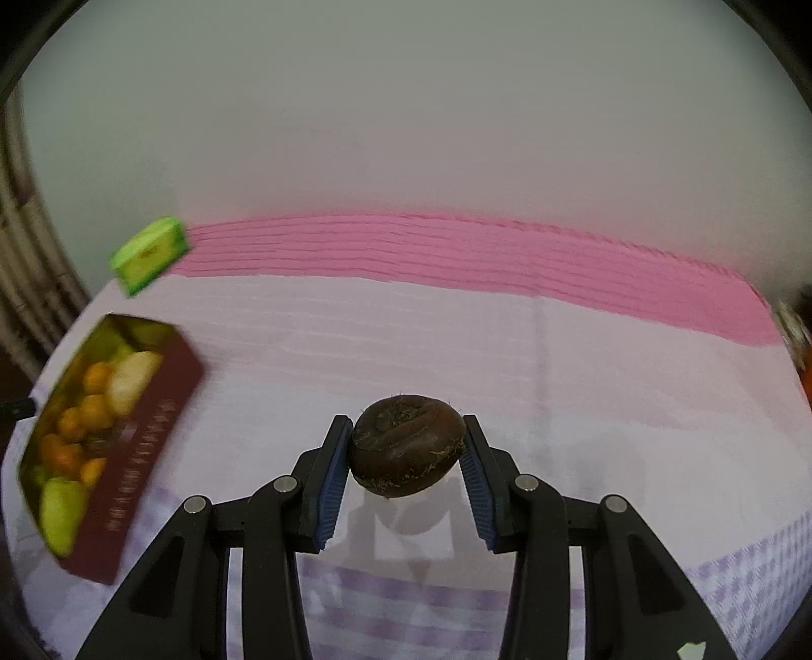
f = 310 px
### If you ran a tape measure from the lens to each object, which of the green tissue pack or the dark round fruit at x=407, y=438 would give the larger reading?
The green tissue pack

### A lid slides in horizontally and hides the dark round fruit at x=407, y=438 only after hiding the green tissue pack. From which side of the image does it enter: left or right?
Left

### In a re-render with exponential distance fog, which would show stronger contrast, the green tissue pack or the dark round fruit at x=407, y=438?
The dark round fruit

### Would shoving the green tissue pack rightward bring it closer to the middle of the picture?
Yes

